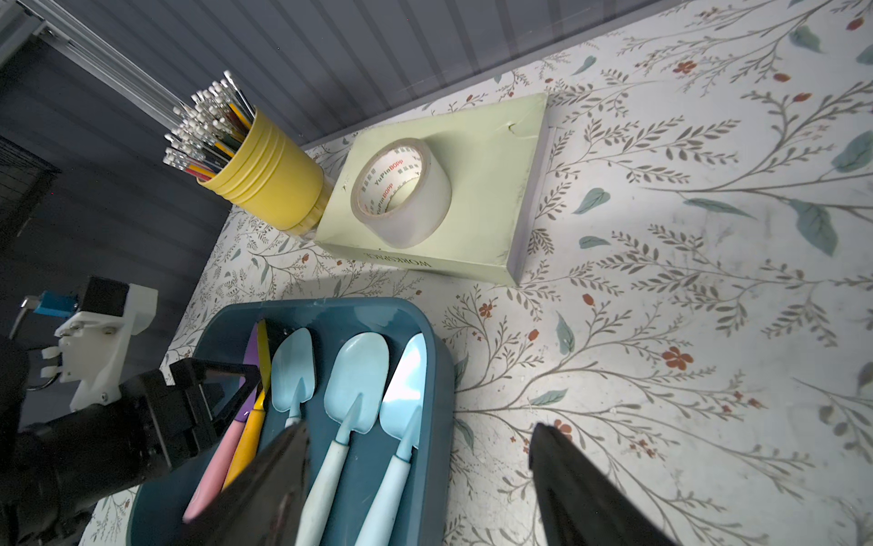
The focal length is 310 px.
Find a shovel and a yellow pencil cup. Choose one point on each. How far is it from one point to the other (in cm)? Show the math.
Shovel: pixel (356, 383), depth ≈ 30.7 cm
Yellow pencil cup: pixel (271, 179), depth ≈ 37.7 cm
Difference in the image plane ≈ 24.2 cm
Depth difference = 37.7 - 30.7 = 7.0 cm
Distance = √(difference in the image plane² + depth difference²) = √(24.2² + 7.0²) = 25.2 cm
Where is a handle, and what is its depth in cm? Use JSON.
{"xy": [316, 508], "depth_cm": 26.7}
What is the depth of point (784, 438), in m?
0.167
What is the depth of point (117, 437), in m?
0.192
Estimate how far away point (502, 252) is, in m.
0.255
